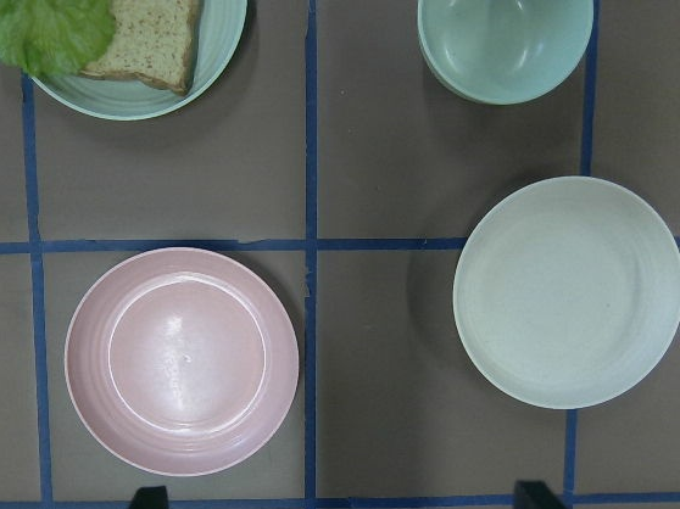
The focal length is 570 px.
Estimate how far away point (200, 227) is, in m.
0.499
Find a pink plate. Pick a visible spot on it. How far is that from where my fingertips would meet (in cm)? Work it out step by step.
Where the fingertips would meet: pixel (337, 497), depth: about 16.0 cm
Pink plate: pixel (183, 346), depth: about 50.6 cm
Forward = object depth - fingertip depth = 50.6 - 16.0 = 34.6 cm
Right of the fingertips: about -11.1 cm
Down from the fingertips: about -1.1 cm
Straight-line distance = sqrt(forward^2 + right^2 + down^2) = sqrt(34.6^2 + (-11.1)^2 + (-1.1)^2) = 36.4 cm
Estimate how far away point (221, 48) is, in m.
0.468
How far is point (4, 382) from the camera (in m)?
0.508
